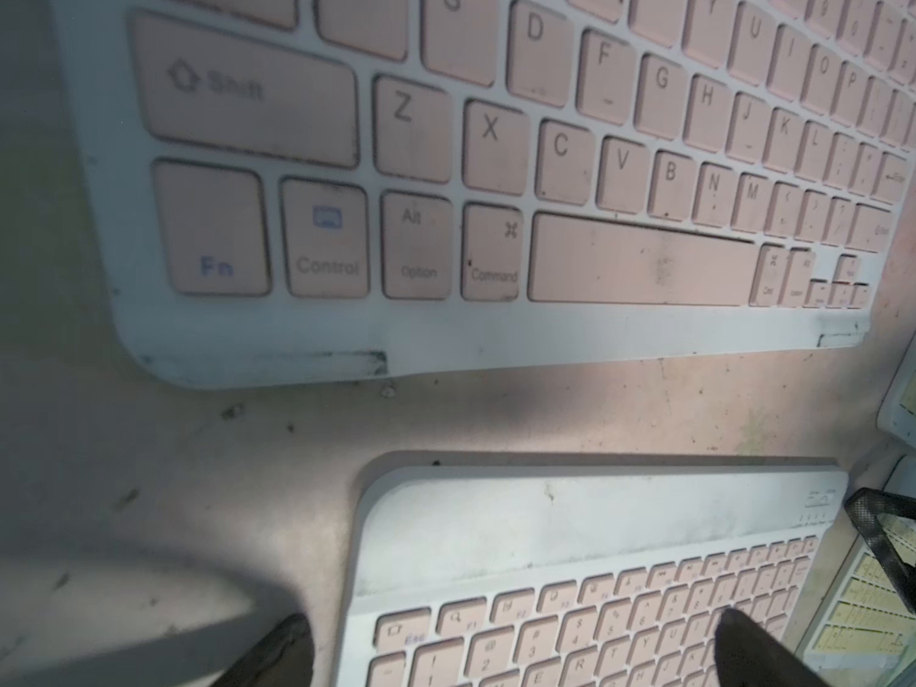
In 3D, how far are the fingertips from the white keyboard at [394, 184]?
Distance is 9.0 centimetres.

